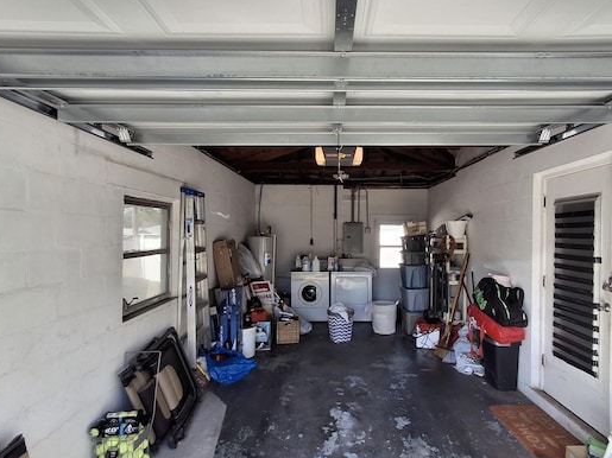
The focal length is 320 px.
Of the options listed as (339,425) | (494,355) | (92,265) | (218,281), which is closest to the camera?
(92,265)

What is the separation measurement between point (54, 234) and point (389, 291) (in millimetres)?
5639

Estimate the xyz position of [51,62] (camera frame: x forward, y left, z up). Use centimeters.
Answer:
(135, 100, 66)

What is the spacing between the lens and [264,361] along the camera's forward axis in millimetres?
4016

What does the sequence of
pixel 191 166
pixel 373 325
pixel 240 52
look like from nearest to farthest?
pixel 240 52
pixel 191 166
pixel 373 325

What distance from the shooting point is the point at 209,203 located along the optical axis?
418 cm

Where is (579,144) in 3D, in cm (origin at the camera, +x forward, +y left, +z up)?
(231, -209, 65)

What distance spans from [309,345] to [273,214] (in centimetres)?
288

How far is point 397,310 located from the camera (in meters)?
5.64

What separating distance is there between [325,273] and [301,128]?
372 cm

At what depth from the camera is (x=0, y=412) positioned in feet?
5.14

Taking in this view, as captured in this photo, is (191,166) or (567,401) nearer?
(567,401)

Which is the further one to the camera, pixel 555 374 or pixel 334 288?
pixel 334 288

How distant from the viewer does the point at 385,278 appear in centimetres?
640

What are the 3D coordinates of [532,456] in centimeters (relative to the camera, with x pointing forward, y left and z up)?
(210, -162, -162)

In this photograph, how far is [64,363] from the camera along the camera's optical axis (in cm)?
194

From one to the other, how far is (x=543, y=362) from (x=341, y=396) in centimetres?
193

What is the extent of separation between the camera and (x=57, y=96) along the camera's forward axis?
5.92 feet

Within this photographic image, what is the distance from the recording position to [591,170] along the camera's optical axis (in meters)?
2.31

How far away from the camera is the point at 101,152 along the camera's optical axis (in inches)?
91.6

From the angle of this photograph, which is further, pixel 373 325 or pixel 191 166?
pixel 373 325

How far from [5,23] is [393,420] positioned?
3278mm

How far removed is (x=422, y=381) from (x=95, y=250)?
3.25 m
